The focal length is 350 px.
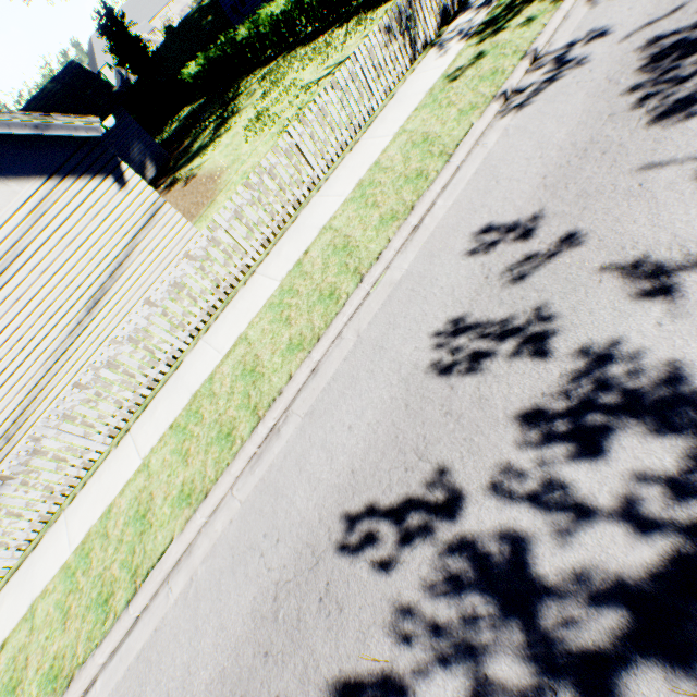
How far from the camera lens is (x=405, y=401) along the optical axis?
4.05m

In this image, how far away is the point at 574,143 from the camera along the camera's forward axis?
4758 millimetres

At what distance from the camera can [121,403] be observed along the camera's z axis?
22.6 ft

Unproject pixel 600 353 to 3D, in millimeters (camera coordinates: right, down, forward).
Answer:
(2343, 46, 3238)

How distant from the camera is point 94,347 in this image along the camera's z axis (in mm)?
8828

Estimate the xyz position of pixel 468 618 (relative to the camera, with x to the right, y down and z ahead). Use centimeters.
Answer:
(95, 213, 275)

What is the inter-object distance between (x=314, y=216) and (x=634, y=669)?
24.7 ft

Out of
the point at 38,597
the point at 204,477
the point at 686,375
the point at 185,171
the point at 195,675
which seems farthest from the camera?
the point at 185,171

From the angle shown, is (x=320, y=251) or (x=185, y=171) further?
(x=185, y=171)

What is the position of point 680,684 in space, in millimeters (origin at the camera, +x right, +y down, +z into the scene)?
(1979, 2005, 2080)

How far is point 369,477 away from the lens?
3801 mm

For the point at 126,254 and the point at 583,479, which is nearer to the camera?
the point at 583,479

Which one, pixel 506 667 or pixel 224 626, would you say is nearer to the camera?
pixel 506 667

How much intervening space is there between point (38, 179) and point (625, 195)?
10.3 meters

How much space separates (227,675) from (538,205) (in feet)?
21.1

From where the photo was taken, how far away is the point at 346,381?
4688 mm

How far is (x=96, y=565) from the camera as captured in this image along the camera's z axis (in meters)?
5.23

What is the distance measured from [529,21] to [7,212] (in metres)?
11.2

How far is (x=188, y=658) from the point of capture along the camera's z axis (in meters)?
3.82

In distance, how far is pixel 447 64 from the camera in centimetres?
782

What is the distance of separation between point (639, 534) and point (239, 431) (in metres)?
4.53

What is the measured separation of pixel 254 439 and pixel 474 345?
10.4 ft

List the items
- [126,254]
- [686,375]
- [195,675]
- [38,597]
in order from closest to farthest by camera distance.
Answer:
[686,375]
[195,675]
[38,597]
[126,254]
